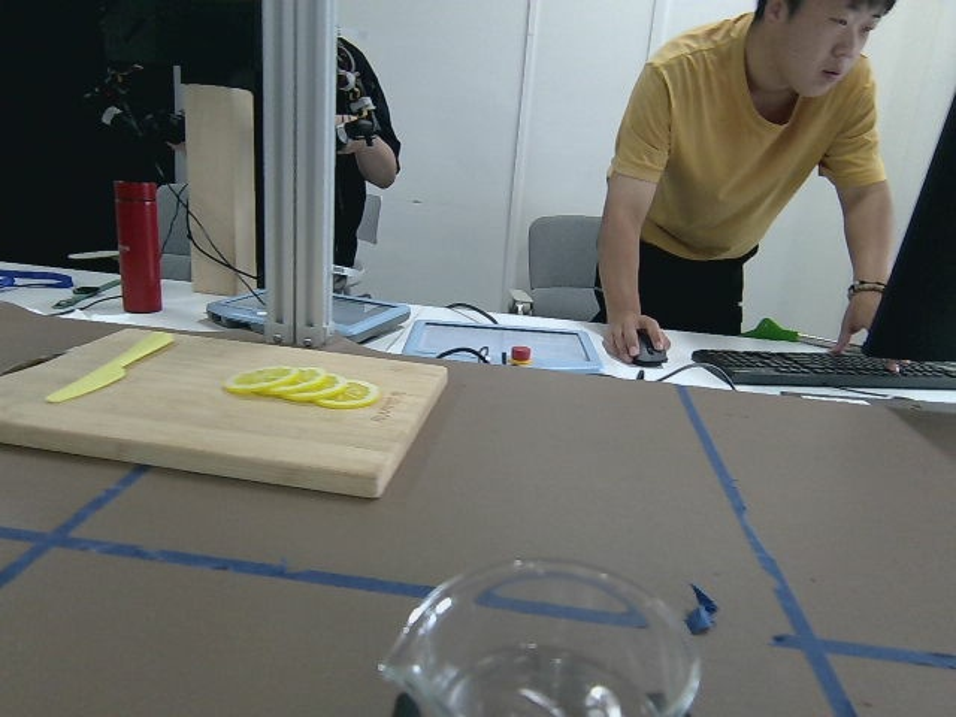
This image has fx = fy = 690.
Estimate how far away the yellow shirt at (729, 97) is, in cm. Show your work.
Physical size: about 41.8 cm
Endpoints: (696, 30), (784, 206)
Apparent size = sqrt((784 - 696)^2 + (206 - 30)^2) = 197 px
Distance = focal length * physical size / apparent size = 690 * 41.8 / 197 = 146.4 cm
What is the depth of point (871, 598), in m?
0.38
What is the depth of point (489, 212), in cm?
255.2
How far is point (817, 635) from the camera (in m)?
0.34
